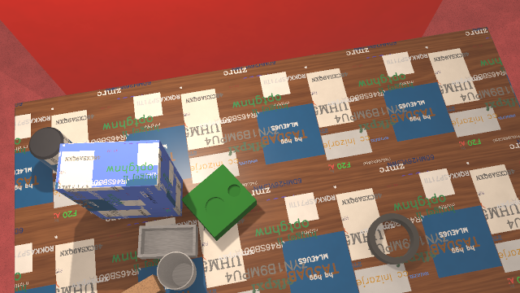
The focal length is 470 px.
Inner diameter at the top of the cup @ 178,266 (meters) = 0.062
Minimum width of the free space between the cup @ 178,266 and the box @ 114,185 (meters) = 0.085
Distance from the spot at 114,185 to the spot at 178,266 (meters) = 0.263
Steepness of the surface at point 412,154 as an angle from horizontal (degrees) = 0
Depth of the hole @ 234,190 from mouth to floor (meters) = 0.007
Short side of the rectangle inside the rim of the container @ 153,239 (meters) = 0.049
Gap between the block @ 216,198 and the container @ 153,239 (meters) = 0.010
